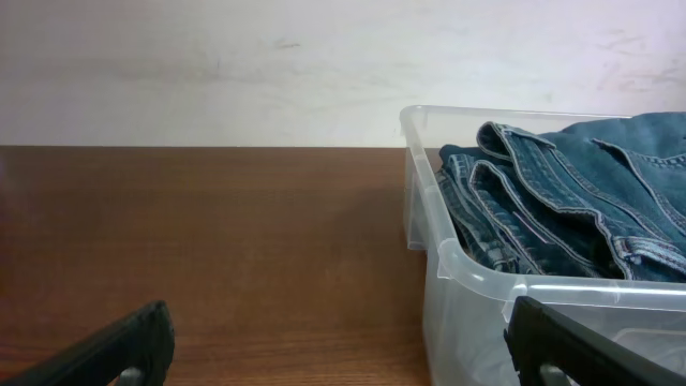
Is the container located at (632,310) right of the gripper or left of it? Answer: Right.
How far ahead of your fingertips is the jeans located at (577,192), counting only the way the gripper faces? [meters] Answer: ~0.174 metres.
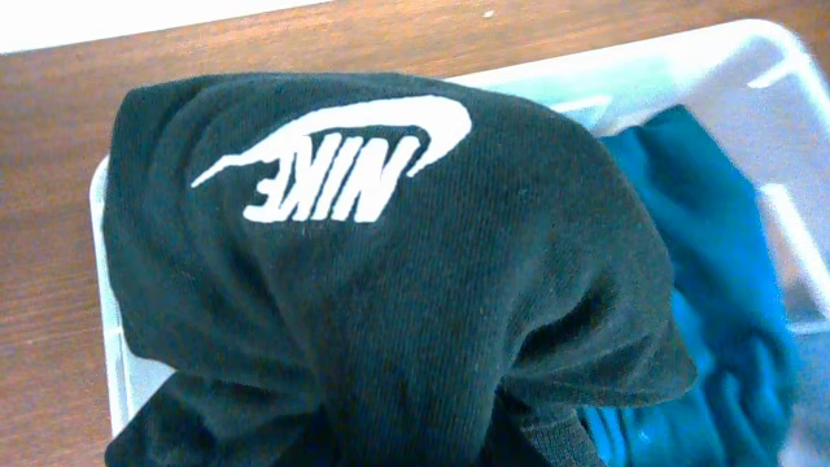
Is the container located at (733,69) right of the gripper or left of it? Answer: Right.
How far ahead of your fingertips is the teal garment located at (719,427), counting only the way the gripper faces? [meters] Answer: ~0.097 metres.
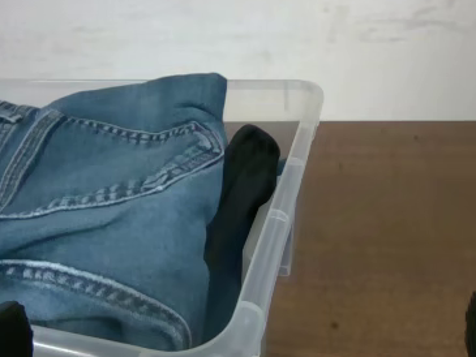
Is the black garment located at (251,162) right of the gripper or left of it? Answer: Right.
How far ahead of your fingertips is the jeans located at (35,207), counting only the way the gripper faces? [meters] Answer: ~0.131 metres.
